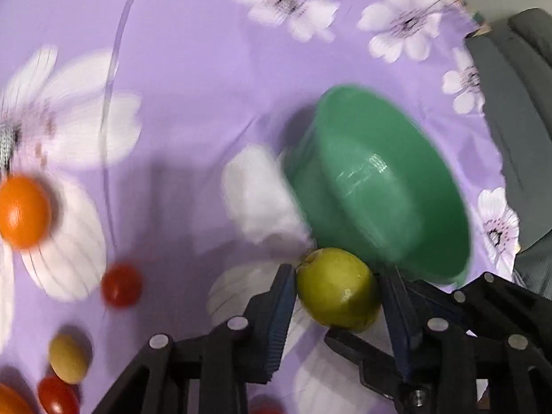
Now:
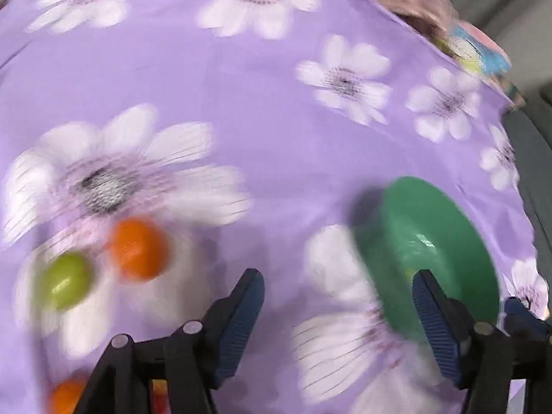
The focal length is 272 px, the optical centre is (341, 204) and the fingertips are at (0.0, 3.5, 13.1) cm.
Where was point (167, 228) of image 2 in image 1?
[57, 177]
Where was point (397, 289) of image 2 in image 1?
[338, 225]
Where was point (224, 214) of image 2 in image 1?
[114, 149]
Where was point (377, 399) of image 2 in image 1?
[324, 369]
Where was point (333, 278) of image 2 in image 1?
[253, 213]
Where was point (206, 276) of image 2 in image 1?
[100, 226]
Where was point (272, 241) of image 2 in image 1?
[176, 174]
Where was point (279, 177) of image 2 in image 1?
[191, 98]
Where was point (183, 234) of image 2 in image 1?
[74, 181]
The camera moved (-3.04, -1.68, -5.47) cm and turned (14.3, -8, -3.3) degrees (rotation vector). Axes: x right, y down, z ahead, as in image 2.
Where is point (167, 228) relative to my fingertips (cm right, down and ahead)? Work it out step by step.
Same point in image 1: (57, 177)
Lens distortion: too large to triangulate
Depth by eye ≈ 17.8 cm
Right of the camera ≈ -13.5 cm
Down from the camera ≈ 1.9 cm
Offset = (right, down, depth) - fingertips = (-13.5, 1.9, 17.8) - (0.0, 3.5, 13.1) = (-13.5, -1.6, 4.7) cm
Would the fingertips close on that exact spot? no
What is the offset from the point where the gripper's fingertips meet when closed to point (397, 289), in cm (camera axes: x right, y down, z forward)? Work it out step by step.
Same point in image 1: (338, 225)
Lens distortion: too large to triangulate
Depth by eye ≈ 22.7 cm
Right of the camera ≈ 4.9 cm
Down from the camera ≈ 7.4 cm
Offset = (right, down, depth) - fingertips = (4.9, 7.4, 22.7) - (0.0, 3.5, 13.1) = (4.9, 3.9, 9.6) cm
Would the fingertips close on that exact spot? no
